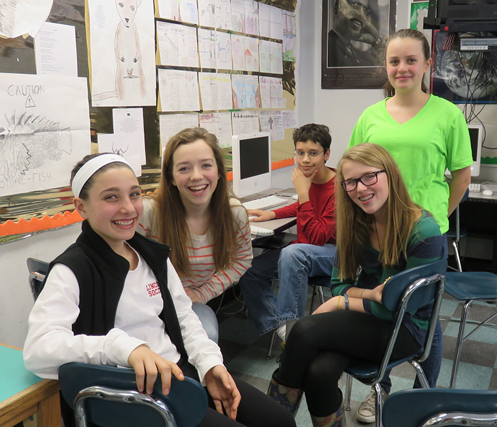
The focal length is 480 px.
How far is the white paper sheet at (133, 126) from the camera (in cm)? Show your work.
Opposite edges: (139, 107), (142, 165)
True size: about 28.8 cm
Size in the image = sqrt((142 - 139)^2 + (165 - 107)^2) = 58 px
Depth = focal length * true size / size in the image = 480 * 28.8 / 58 = 238.3 cm
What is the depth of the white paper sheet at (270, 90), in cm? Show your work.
Opposite edges: (272, 77), (272, 108)
True size: about 23.8 cm
Size in the image = 108 - 77 = 31 px
Depth = focal length * true size / size in the image = 480 * 23.8 / 31 = 368.5 cm
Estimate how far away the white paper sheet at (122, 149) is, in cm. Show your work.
Opposite edges: (98, 152), (140, 152)
True size: about 20.6 cm
Size in the image = 140 - 98 = 42 px
Depth = focal length * true size / size in the image = 480 * 20.6 / 42 = 235.4 cm
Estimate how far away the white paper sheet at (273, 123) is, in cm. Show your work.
Opposite edges: (271, 110), (271, 141)
True size: about 23.7 cm
Size in the image = 141 - 110 = 31 px
Depth = focal length * true size / size in the image = 480 * 23.7 / 31 = 367.0 cm
